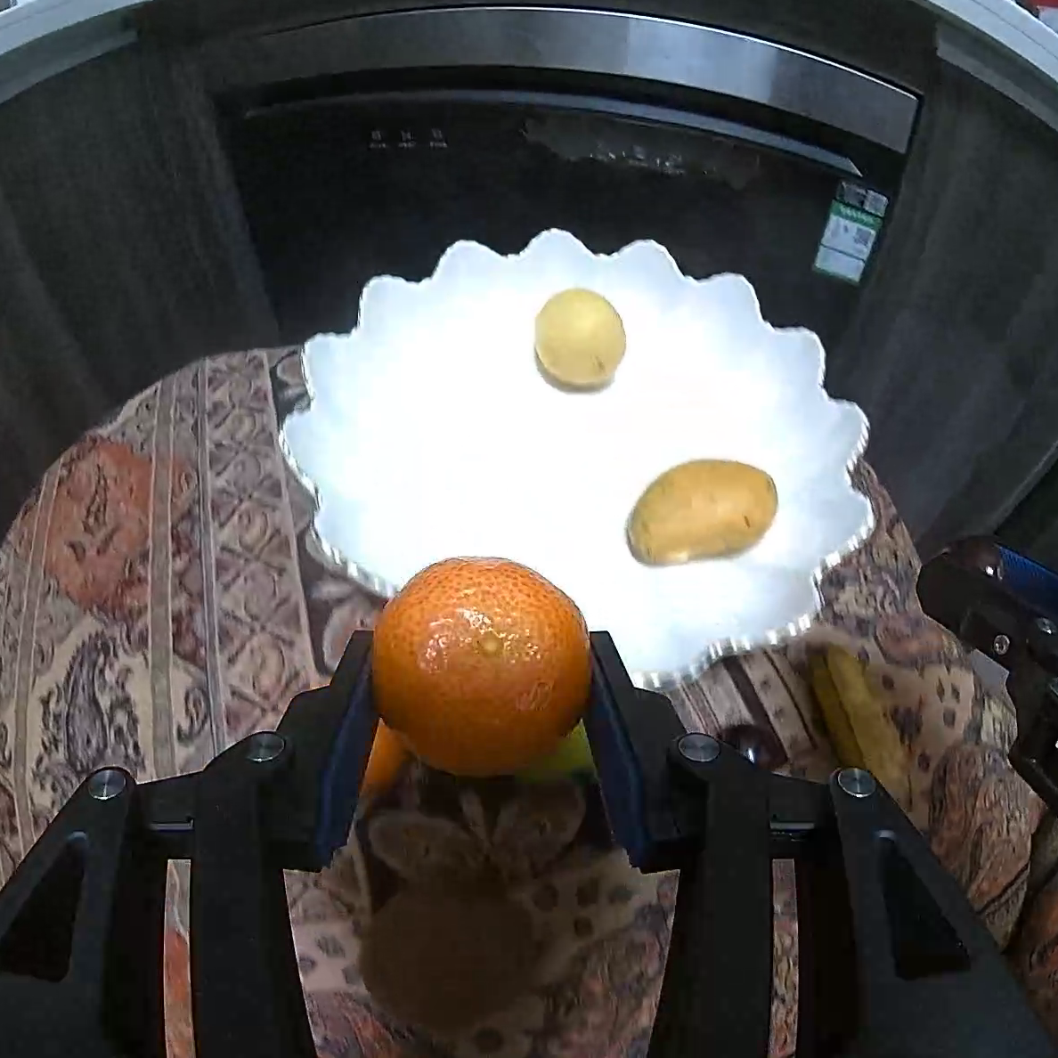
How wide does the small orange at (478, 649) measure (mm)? 41 mm
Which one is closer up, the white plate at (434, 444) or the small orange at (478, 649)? the small orange
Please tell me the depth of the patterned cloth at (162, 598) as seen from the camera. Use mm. 260 mm
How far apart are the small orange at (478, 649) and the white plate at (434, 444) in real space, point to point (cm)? 21.1 cm
